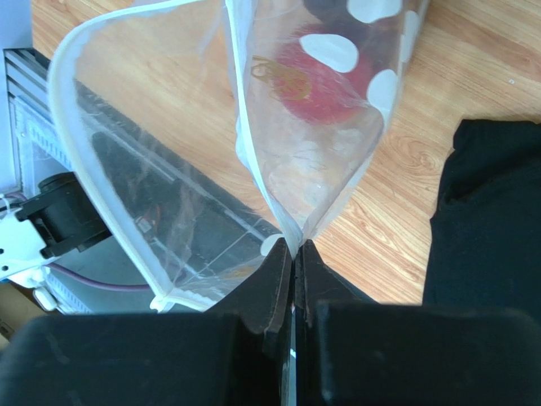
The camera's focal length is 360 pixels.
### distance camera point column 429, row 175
Roughly 12.3 inches.

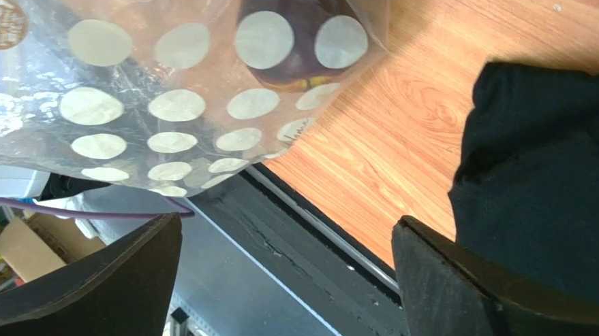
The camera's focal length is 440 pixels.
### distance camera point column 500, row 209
Roughly 10.6 inches.

